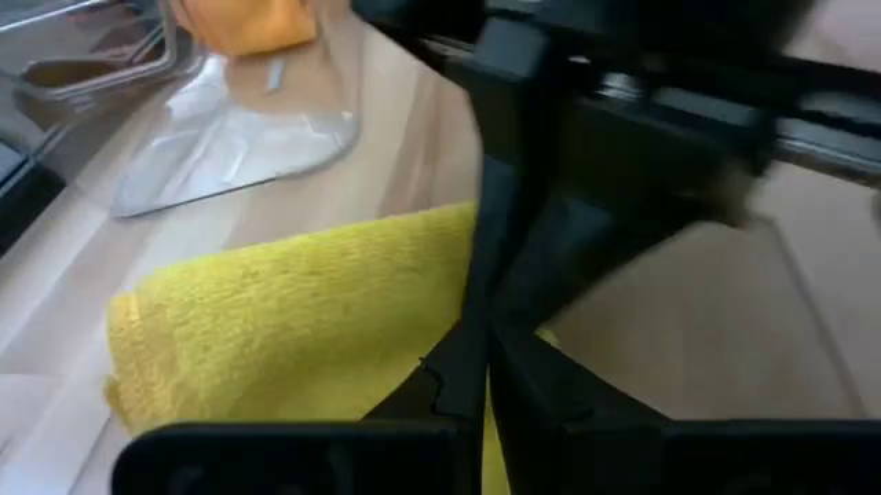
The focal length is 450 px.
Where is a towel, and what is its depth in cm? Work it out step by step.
Location: (280, 330)
Edge pixels: (114, 370), (459, 301)
Size in the image = sqrt((459 - 114)^2 + (370 - 301)^2) = 352 px
True size: about 9.2 cm
Distance = focal length * true size / size in the image = 450 * 9.2 / 352 = 11.8 cm
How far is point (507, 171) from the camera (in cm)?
11.7
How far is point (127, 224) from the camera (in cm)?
23.8
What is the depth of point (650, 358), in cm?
13.4
